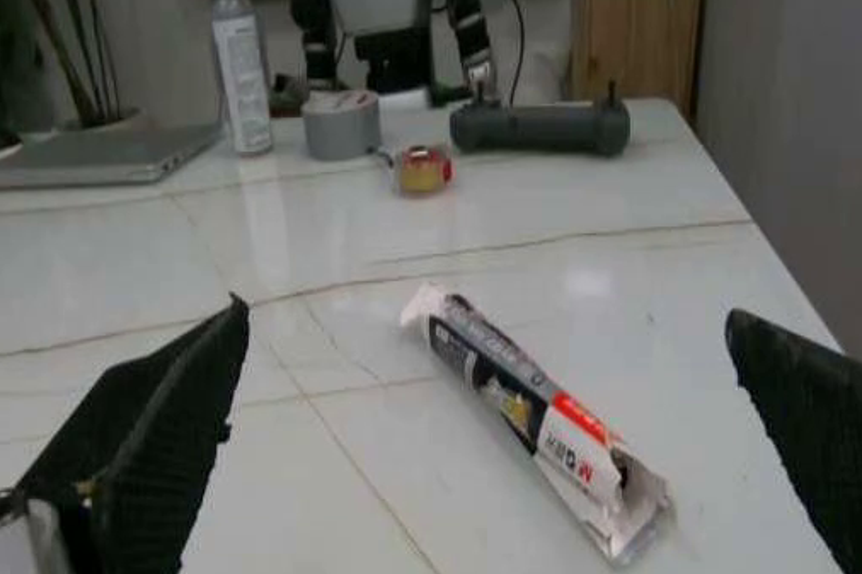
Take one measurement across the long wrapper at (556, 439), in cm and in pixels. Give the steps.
Real span: about 19.5 cm
Edges: (415, 298), (651, 534)
Apparent span = sqrt((651 - 415)^2 + (534 - 298)^2) = 334 px
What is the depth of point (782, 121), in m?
0.865
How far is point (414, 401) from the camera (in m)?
0.344
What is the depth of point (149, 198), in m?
0.681
